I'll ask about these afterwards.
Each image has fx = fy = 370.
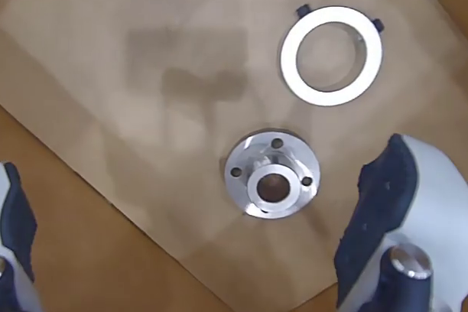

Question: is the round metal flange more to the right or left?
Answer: right

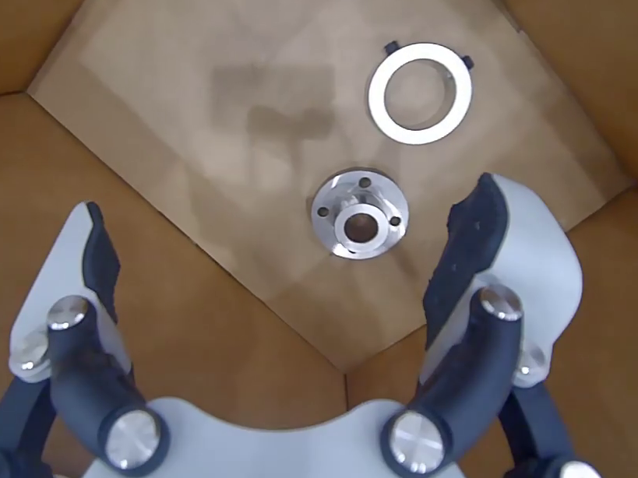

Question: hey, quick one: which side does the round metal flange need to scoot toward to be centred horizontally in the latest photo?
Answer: left

